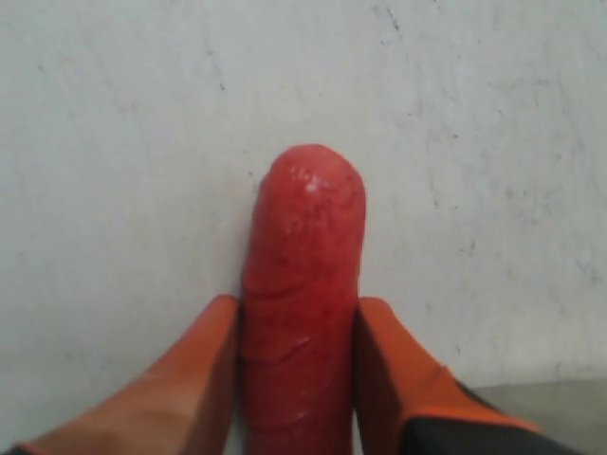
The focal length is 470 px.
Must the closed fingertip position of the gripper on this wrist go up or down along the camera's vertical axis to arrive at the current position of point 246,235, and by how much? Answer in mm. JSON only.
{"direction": "up", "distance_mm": 25}

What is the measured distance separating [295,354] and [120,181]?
5.7cm

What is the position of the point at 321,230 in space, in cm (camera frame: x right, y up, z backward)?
(0.4, -0.5, -10.2)

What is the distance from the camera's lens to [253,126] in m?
0.119

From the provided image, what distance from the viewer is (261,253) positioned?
0.344 ft

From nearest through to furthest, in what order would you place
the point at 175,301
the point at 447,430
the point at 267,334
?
the point at 447,430, the point at 267,334, the point at 175,301

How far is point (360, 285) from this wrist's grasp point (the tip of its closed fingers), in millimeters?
22

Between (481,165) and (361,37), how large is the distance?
0.050 metres

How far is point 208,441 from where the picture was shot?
6.0cm

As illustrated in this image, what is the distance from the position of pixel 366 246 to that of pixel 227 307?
43mm

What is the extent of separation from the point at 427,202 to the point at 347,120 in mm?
33

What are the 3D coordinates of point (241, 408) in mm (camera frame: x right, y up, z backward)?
(-9, -30, -70)

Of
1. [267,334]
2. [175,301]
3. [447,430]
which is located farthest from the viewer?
[175,301]

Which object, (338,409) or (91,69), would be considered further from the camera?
(91,69)

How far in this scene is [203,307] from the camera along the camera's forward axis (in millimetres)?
119

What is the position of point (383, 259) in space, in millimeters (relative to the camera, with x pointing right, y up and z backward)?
(23, -15, -132)

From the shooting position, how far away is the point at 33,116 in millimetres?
105

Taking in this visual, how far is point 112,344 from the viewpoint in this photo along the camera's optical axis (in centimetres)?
11.4

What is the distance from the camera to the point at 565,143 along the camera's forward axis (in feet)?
0.474

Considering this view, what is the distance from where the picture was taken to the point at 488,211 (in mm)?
138

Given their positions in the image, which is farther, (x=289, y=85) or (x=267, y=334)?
(x=289, y=85)

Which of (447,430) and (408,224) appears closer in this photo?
(447,430)

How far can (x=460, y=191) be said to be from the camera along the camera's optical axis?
136mm

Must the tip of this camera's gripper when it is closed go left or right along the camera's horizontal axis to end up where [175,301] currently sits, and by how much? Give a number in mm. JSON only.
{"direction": "left", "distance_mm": 31}

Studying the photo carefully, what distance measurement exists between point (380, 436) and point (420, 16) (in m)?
0.108

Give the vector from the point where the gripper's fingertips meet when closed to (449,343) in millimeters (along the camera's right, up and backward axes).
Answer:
(44, -8, -18)

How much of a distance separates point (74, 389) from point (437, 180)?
0.355ft
